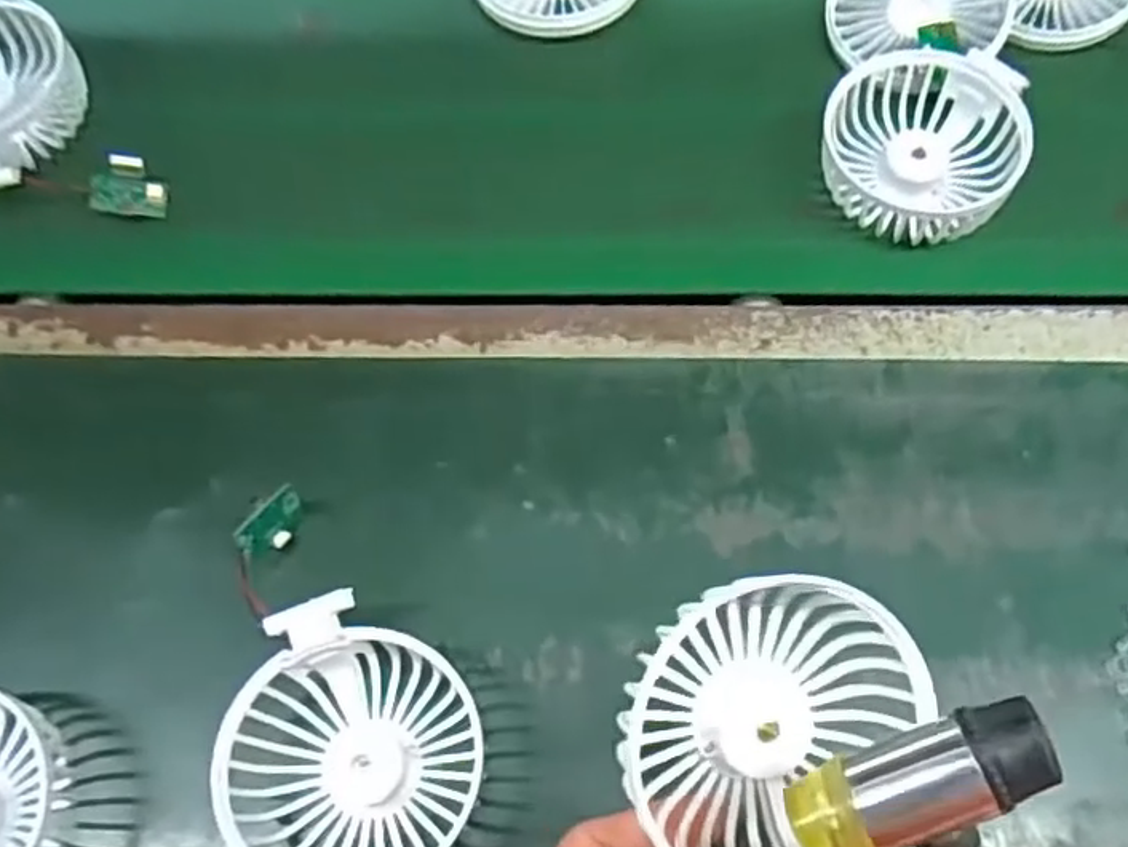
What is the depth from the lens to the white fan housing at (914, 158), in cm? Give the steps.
Edges: (820, 146), (1034, 146)
Physical size across the line of sight ≈ 9.8 cm
Apparent size = 1034 - 820 = 214 px
Focal length ≈ 970 px
Depth = focal length · physical size / apparent size = 970 · 9.8 / 214 = 44.4 cm
